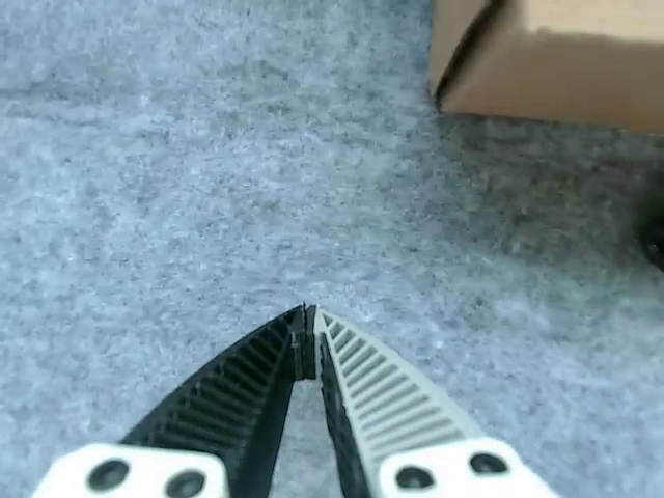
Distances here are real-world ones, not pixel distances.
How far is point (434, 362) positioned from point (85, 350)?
9.8 cm

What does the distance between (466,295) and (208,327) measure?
2.85 inches

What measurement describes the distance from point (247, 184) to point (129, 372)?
63mm

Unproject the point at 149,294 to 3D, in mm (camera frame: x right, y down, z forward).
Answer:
(-51, 13, 132)

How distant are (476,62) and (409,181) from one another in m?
0.043

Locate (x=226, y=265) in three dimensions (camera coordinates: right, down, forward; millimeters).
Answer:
(-29, 5, 131)

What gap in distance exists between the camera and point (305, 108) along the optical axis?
0.425 ft

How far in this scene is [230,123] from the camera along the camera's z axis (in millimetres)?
131

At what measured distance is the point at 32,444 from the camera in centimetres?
13.5

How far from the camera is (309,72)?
0.423 ft

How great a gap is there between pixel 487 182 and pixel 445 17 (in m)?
0.044

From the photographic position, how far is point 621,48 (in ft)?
0.244

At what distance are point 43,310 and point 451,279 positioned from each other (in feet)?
0.379

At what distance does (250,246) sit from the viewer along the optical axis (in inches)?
5.13

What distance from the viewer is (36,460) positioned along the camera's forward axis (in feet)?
0.444

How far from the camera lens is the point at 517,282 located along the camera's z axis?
12.8cm

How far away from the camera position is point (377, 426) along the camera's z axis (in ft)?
0.276

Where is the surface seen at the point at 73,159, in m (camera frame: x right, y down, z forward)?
(-0.073, -0.025, 0.132)
